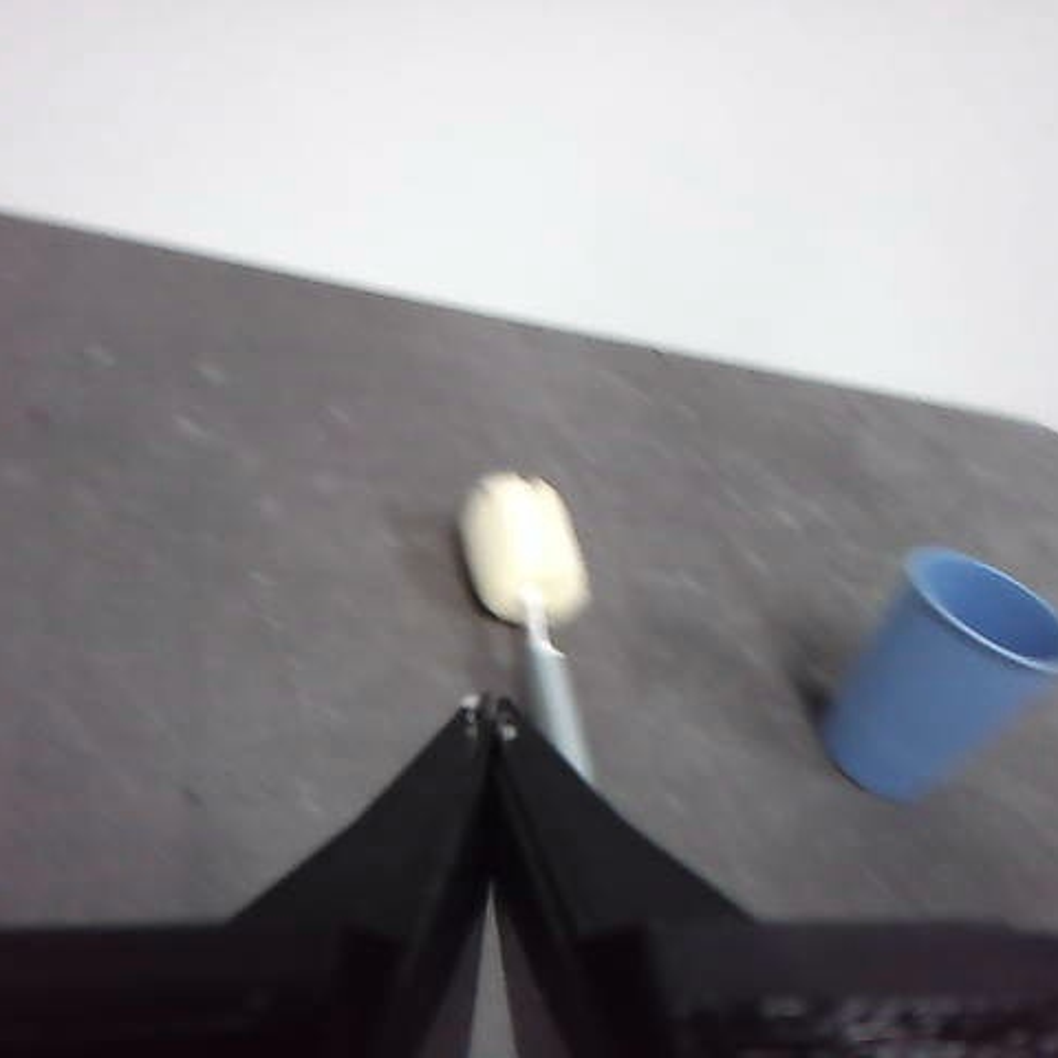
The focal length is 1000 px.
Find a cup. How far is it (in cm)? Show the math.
Location: (948, 671)
Opposite edges: (880, 794), (1013, 580)
Apparent size = sqrt((1013 - 880)^2 + (794 - 580)^2) = 252 px
Physical size ≈ 12.1 cm
Distance from the camera = focal length * physical size / apparent size = 1000 * 12.1 / 252 = 48.0 cm
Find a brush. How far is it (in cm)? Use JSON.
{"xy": [532, 580], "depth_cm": 48.3}
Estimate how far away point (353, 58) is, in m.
0.68
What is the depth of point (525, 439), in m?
0.68
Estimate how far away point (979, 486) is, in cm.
89.2
